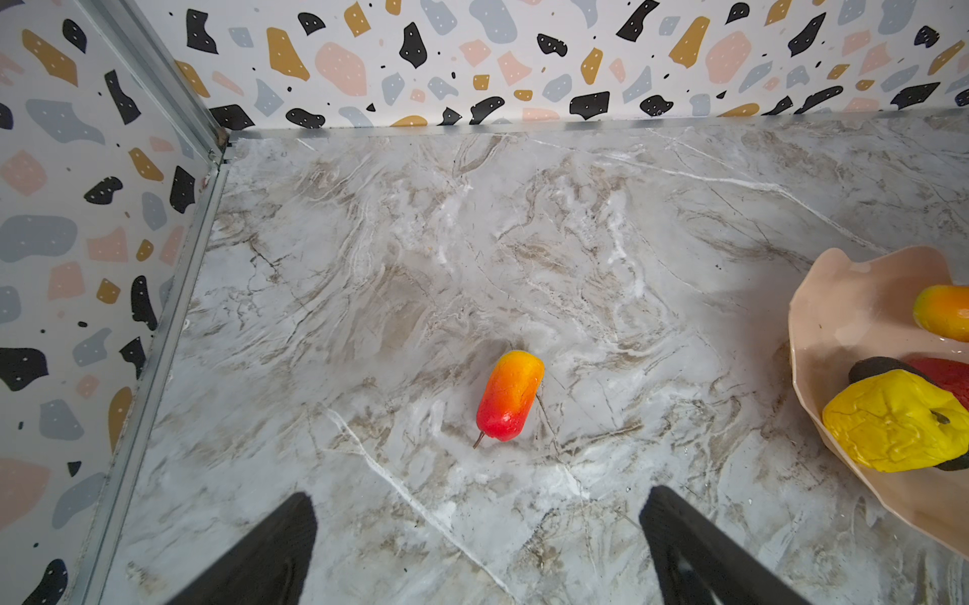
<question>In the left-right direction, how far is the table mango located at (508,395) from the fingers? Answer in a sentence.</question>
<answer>The side offset from the fingertips to the table mango located at (508,395) works out to 3cm to the right.</answer>
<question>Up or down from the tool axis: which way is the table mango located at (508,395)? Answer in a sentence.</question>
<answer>In the end effector's frame, the vertical direction toward the table mango located at (508,395) is down.</answer>
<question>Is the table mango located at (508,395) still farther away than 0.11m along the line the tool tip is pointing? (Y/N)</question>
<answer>Y</answer>
